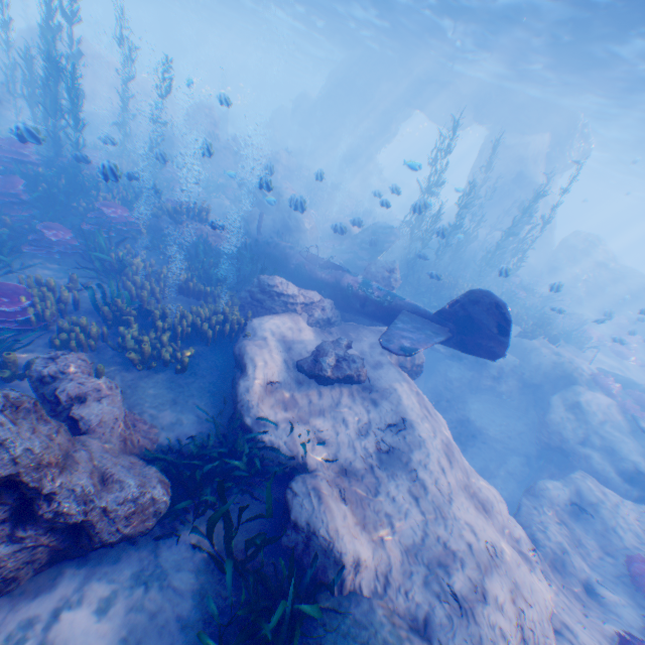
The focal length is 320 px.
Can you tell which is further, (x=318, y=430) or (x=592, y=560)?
(x=592, y=560)

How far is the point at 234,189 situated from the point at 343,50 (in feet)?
74.0

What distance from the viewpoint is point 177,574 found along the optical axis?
4.16 metres

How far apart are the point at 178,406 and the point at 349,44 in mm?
36343

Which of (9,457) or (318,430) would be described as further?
(318,430)

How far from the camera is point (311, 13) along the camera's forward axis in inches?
998

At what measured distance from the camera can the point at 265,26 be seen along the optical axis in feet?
116

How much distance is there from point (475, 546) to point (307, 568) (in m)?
2.90

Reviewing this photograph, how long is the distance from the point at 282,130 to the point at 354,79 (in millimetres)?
13006

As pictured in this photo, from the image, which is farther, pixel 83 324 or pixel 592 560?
pixel 592 560

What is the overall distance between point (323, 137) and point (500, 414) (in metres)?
33.5

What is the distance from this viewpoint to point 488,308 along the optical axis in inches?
325

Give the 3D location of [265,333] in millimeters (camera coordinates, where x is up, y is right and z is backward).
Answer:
(-281, -1512, -8562)

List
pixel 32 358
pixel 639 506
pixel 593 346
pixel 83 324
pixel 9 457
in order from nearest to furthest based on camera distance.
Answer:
pixel 9 457 < pixel 32 358 < pixel 83 324 < pixel 639 506 < pixel 593 346

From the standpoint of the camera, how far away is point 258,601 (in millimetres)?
3854

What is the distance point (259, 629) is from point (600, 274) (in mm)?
32022

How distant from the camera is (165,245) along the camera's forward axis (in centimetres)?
1166

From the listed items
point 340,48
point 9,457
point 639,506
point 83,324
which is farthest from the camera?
point 340,48

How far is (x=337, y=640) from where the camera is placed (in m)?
3.90

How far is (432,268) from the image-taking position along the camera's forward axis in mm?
19031

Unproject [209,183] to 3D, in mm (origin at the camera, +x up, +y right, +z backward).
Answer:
(9299, -7608, -21641)

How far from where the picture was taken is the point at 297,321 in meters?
9.64

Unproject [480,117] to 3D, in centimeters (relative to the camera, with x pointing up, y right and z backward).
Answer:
(1673, 1287, -2631)
